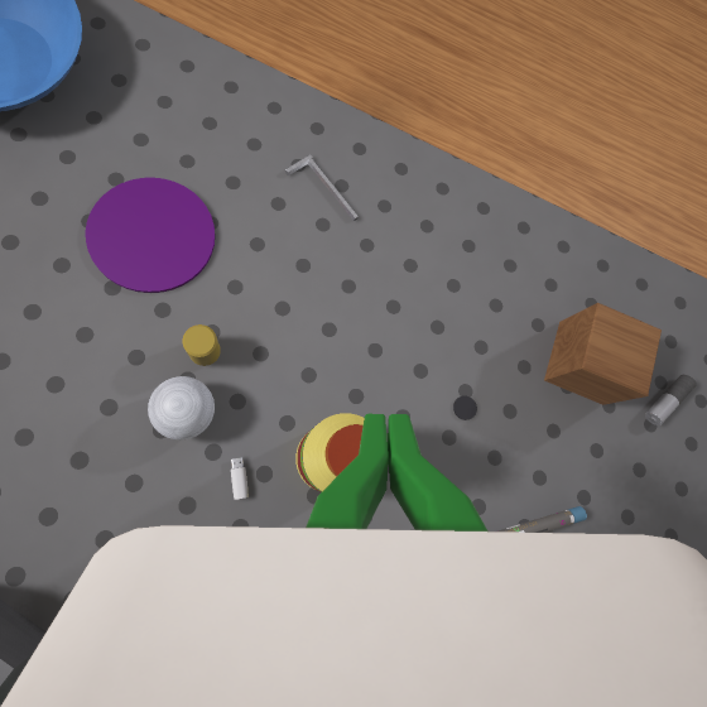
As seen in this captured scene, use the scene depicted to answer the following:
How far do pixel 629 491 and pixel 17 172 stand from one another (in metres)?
0.53

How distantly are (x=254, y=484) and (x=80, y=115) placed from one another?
0.32m

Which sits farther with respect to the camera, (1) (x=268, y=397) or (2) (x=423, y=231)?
(2) (x=423, y=231)

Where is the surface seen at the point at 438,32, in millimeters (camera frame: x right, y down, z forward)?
(225, -850, 1372)

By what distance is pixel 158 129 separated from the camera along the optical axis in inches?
16.35

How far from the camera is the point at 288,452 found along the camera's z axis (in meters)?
0.38

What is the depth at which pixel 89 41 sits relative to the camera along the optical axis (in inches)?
16.61

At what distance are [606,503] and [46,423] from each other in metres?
0.42

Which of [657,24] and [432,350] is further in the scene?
[657,24]

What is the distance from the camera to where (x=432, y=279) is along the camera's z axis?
42.7 cm

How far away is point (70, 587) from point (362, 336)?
26.2cm

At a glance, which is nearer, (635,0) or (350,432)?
(350,432)

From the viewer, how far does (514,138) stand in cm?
133.8

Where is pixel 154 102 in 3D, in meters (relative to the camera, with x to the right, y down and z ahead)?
(-0.161, -0.203, 0.420)

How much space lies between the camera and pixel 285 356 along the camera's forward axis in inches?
15.46

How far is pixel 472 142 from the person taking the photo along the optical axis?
4.311 feet

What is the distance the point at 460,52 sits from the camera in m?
1.37
